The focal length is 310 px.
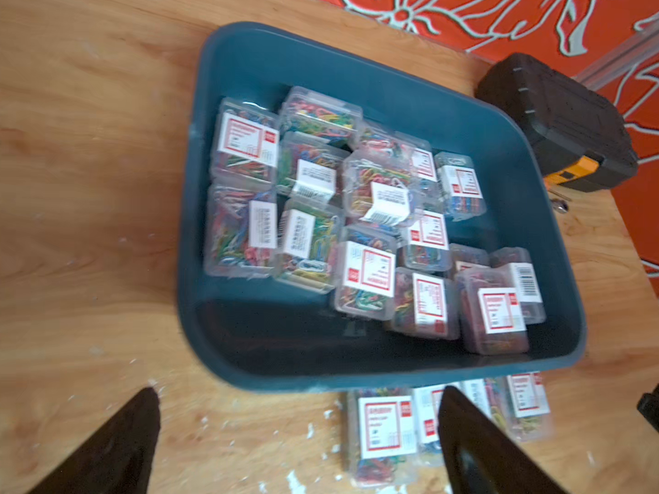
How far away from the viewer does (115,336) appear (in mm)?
189

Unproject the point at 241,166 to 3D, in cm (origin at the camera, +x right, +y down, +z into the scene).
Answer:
(-7.0, -6.0, 23.3)

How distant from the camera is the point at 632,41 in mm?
582

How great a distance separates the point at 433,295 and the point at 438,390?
0.071 m

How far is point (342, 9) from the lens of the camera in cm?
39.5

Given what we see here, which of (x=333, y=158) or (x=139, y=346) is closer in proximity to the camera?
(x=139, y=346)

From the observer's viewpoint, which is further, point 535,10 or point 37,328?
point 535,10

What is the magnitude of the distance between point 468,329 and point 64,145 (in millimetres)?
349

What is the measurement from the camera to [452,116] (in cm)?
33.5

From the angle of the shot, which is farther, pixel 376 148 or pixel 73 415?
pixel 376 148

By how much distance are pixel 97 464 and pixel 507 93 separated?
0.514 meters

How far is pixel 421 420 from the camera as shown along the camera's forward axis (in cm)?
24.9

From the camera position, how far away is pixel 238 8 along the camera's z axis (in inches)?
12.31

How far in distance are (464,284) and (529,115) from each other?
0.804 feet

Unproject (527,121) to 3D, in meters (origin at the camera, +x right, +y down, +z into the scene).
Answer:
(0.242, -0.147, 0.398)

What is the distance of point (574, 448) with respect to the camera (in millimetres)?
353

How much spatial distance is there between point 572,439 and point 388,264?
277 mm

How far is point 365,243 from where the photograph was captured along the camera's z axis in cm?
26.5

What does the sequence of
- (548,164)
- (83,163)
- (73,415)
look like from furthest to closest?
1. (548,164)
2. (83,163)
3. (73,415)

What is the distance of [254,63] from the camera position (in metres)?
0.243

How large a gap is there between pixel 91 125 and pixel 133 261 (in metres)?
0.106

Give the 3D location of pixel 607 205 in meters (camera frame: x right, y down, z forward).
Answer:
(0.455, -0.067, 0.553)

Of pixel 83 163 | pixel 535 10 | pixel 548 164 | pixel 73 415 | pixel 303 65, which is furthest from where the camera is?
pixel 535 10
